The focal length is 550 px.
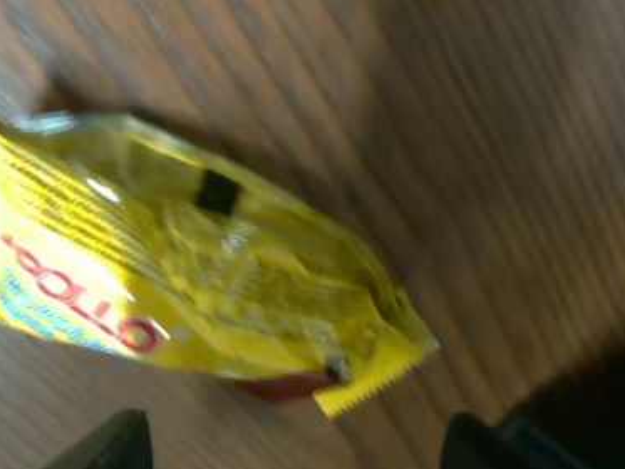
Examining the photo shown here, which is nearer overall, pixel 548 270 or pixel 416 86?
pixel 416 86

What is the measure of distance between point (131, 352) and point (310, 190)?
0.211 ft

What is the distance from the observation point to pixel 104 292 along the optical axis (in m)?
0.099

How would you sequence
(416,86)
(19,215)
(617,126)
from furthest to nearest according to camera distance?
1. (617,126)
2. (416,86)
3. (19,215)

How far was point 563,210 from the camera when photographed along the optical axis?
0.173 m

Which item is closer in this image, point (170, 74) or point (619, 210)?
point (170, 74)

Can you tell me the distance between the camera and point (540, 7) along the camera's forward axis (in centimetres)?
15.5

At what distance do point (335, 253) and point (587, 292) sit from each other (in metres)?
0.104

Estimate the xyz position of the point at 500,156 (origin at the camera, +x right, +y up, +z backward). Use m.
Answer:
(0.055, 0.023, -0.161)

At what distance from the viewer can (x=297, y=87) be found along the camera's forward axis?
0.451ft

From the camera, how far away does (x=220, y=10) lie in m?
0.127

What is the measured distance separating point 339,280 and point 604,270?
109 mm

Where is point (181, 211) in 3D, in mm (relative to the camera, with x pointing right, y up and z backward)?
(-29, 5, -121)

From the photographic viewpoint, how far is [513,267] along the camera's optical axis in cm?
17.2

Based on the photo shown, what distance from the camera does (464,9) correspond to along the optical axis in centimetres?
14.7

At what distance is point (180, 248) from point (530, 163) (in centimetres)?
10.9

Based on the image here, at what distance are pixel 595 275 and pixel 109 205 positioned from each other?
15.8cm

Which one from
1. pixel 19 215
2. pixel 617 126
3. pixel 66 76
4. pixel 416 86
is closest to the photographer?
pixel 19 215

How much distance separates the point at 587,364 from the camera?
0.632 feet

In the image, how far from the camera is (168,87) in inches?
5.02

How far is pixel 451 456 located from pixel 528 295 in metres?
0.101

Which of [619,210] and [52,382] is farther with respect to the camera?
[619,210]

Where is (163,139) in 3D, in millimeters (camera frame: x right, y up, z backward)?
(-34, 22, -124)
